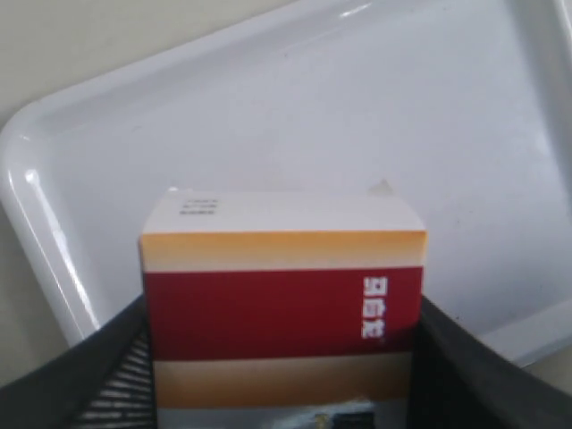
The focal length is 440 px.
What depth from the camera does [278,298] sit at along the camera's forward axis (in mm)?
90

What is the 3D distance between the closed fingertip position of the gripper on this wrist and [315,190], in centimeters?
9.4

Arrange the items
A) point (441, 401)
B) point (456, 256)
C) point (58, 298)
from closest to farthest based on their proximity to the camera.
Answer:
point (441, 401) → point (58, 298) → point (456, 256)

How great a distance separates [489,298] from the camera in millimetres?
218

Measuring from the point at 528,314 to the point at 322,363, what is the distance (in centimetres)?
17.1

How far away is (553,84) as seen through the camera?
8.28 inches

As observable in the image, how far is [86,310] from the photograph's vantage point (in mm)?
197

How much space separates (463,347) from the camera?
0.084 m

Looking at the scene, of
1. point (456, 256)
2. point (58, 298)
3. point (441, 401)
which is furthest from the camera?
point (456, 256)

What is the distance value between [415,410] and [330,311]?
0.099 ft

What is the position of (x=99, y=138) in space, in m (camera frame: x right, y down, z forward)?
(-0.081, -0.025, 0.195)

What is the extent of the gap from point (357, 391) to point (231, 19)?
16.2cm

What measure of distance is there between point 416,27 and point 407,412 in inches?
6.53

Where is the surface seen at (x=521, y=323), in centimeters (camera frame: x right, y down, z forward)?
(11.7, 6.3, 22.0)

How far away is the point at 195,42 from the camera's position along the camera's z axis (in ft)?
0.625

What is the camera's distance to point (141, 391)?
0.289 feet

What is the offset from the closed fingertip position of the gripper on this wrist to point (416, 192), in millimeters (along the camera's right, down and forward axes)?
(62, -33, 91)

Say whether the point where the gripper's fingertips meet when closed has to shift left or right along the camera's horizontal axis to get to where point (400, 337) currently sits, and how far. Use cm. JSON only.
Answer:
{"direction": "right", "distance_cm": 2.3}

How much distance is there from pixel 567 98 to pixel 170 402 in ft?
0.708

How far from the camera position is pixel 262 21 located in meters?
0.192

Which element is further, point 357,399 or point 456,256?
point 456,256

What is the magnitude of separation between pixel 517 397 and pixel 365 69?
162 mm

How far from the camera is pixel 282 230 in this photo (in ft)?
0.284

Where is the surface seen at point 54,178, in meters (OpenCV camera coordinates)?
(-0.101, -0.007, 0.195)

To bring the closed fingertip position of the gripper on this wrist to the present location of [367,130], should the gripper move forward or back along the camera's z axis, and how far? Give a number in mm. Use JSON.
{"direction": "forward", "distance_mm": 86}

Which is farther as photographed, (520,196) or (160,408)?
(520,196)

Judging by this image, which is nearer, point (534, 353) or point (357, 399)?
point (357, 399)
